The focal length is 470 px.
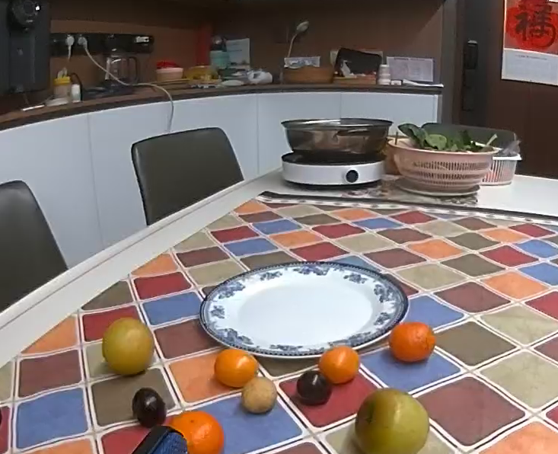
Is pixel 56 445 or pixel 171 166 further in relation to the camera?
pixel 171 166

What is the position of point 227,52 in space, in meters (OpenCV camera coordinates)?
(-0.331, -1.014, 2.608)

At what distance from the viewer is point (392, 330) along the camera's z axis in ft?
1.304

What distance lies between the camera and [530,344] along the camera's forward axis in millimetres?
396

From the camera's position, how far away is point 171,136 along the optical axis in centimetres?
121.6

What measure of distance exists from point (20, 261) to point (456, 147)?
40.53 inches

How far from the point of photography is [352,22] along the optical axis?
2.327 m

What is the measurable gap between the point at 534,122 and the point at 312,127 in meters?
1.842

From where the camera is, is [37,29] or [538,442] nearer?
[538,442]

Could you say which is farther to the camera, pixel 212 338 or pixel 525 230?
pixel 525 230

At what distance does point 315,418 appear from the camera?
1.080 feet

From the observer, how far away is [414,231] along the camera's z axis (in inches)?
29.22

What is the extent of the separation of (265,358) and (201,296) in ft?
0.548

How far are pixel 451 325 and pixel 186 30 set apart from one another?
2364 mm

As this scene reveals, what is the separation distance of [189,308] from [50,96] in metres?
1.407

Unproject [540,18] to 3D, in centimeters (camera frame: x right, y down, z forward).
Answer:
(134.1, -120.4, 211.0)

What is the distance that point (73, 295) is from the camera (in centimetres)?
58.3

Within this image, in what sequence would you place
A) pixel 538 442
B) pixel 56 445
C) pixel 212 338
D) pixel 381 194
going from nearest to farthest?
1. pixel 538 442
2. pixel 56 445
3. pixel 212 338
4. pixel 381 194

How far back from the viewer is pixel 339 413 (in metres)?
0.332

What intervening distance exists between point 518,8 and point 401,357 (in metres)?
2.496

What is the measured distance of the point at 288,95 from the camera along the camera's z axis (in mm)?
2282

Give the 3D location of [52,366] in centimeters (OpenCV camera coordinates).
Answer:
(-23.4, 12.8, 42.0)

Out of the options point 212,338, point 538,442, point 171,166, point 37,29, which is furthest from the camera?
point 37,29
